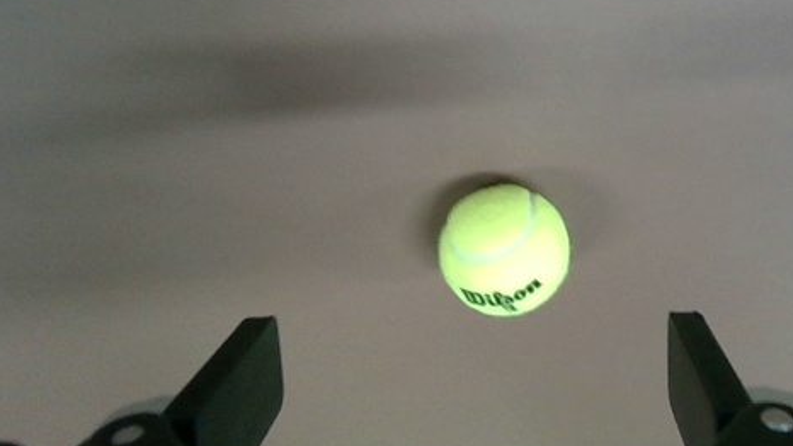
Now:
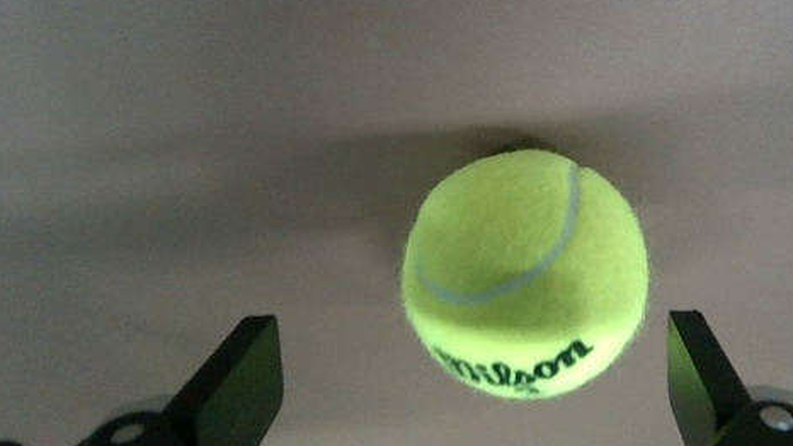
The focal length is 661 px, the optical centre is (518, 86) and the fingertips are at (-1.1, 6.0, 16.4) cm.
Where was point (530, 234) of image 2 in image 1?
[511, 227]
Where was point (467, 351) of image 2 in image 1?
[479, 286]
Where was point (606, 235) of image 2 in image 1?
[549, 228]
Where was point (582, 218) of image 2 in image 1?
[537, 220]
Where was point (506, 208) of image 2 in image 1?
[498, 214]
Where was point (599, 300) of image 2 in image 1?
[546, 260]
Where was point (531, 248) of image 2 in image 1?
[512, 234]
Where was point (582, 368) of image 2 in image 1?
[537, 295]
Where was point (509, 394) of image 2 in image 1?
[499, 312]
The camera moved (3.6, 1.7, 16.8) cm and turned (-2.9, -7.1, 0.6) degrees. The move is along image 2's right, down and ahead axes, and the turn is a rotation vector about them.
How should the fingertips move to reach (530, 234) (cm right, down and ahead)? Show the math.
In image 1: (511, 227)
Lens distortion: small
Corrected for the turn = (511, 227) rotated by (2.9, 7.1, -0.6) degrees = (594, 193)
Shift in x = 594 - 530 = 64 px
Pixels from centre = 594 - 518 = 76 px
Depth = (focal length * move right - pixels from centre * move ahead) / shift = (661 * 3.6 - 76 * 16.8) / 64 = (2379.6 - 1276.8) / 64 = 1102.8 / 64 = 17.2 cm
Right of the camera = (x - centre x) * depth / focal length = (530 - 518) * 17.2 / 661 = 0.3 cm
Down from the camera = (y - centre y) * depth / focal length = (234 - 86) * 17.2 / 661 = 3.9 cm
Offset = (right, down, depth) - fingertips = (0.3, 3.9, 17.2) - (-1.1, 6.0, 16.4) = (1.4, -2.1, 0.8) cm
Would closing now pinch that exact spot? no
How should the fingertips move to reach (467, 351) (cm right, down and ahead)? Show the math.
In image 1: (479, 286)
Lens distortion: small
Corrected for the turn = (479, 286) rotated by (2.9, 7.1, -0.6) degrees = (563, 250)
Shift in y = 250 - 351 = -101 px
Pixels from centre = 250 - 86 = 164 px
Depth = (focal length * move down - pixels from centre * move ahead) / shift = (661 * 1.7 - 164 * 16.8) / (-101) = (1123.7 - 2755.2) / (-101) = -1631.5 / (-101) = 16.2 cm
Right of the camera = (x - centre x) * depth / focal length = (467 - 518) * 16.2 / 661 = -1.2 cm
Down from the camera = (y - centre y) * depth / focal length = (351 - 86) * 16.2 / 661 = 6.5 cm
Offset = (right, down, depth) - fingertips = (-1.2, 6.5, 16.2) - (-1.1, 6.0, 16.4) = (-0.1, 0.5, -0.2) cm
Would closing now pinch that exact spot? yes
